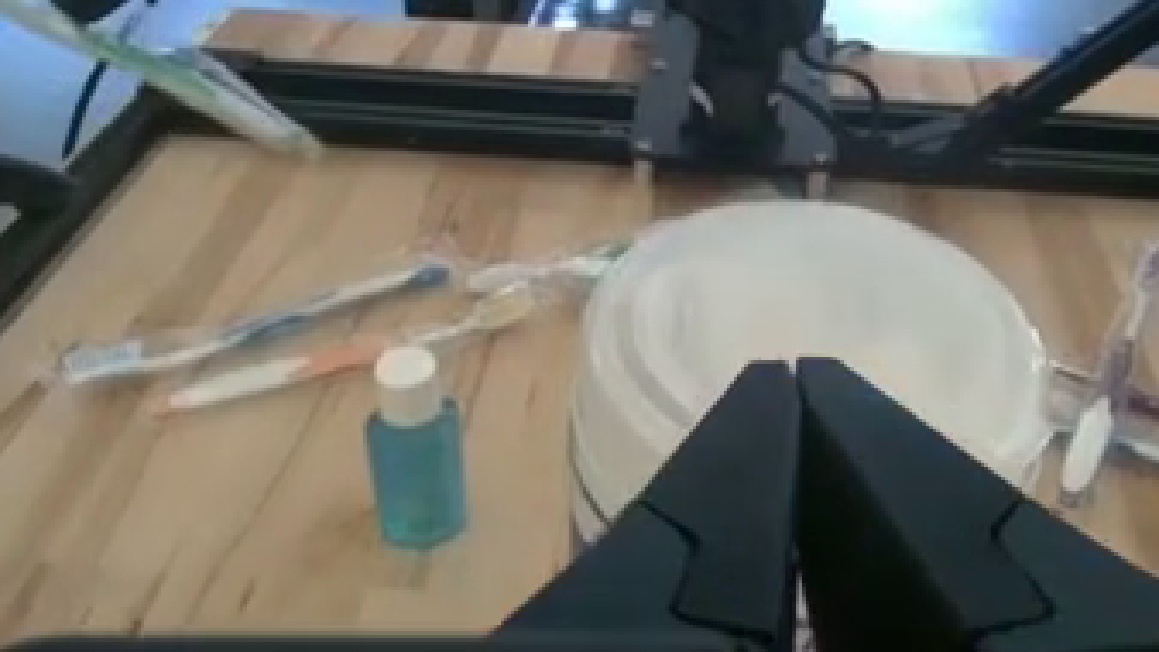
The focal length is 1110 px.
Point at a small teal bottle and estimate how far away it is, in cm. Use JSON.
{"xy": [413, 437], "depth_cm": 40.9}
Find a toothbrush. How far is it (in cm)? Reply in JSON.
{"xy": [498, 313], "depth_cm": 56.5}
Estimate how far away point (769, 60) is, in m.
0.66
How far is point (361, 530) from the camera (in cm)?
45.4
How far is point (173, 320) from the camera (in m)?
0.55
